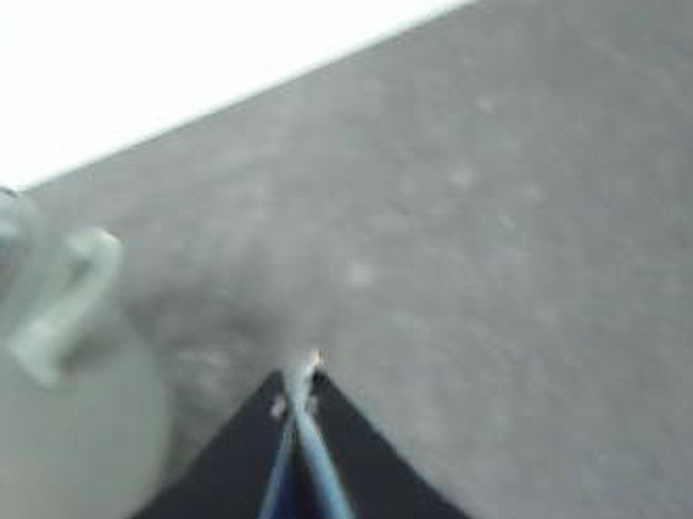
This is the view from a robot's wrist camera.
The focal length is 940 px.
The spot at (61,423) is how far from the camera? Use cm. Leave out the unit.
37.1

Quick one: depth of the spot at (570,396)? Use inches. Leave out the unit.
15.0

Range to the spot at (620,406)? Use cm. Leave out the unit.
36.7

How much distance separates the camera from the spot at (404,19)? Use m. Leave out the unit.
0.789

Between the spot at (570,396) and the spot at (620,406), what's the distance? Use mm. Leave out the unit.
21

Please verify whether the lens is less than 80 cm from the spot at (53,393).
Yes.

